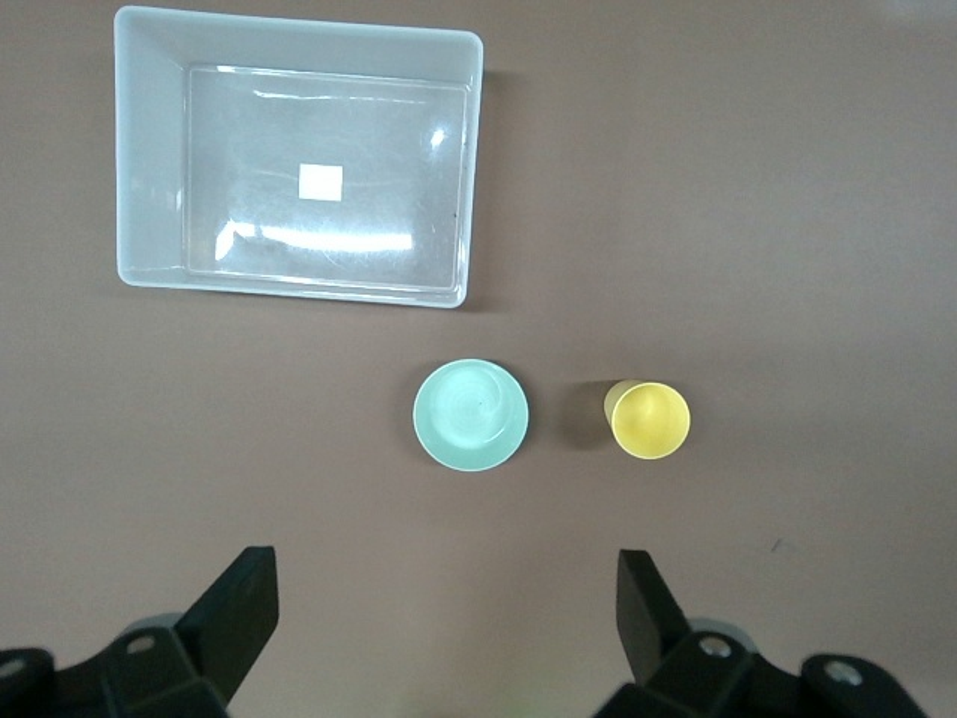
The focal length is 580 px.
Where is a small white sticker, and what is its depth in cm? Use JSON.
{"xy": [320, 180], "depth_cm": 61.0}
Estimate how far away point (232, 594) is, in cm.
12.5
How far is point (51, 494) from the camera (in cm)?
65.4
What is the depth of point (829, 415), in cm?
64.8
